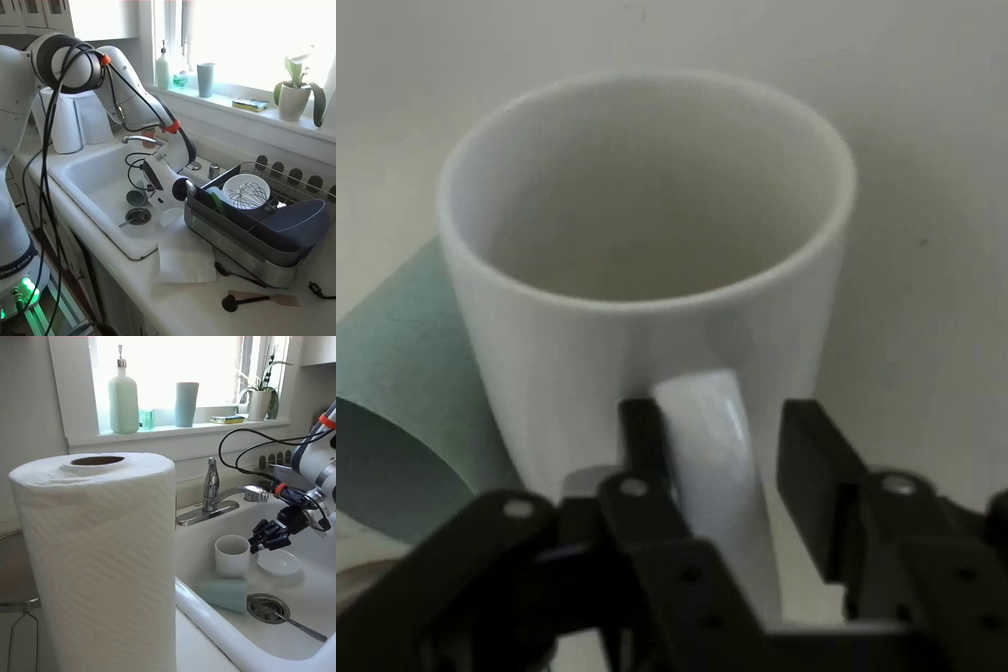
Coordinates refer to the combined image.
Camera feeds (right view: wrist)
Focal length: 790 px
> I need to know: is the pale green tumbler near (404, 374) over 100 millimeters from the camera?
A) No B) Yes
B
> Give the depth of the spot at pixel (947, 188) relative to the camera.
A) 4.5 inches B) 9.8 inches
B
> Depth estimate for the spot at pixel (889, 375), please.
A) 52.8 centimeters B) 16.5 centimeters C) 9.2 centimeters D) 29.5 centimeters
D
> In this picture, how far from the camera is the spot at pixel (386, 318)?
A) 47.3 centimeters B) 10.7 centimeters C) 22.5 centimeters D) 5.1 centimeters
C
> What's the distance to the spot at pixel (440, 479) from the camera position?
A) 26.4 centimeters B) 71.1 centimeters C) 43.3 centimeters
A
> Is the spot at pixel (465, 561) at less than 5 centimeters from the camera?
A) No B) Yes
A
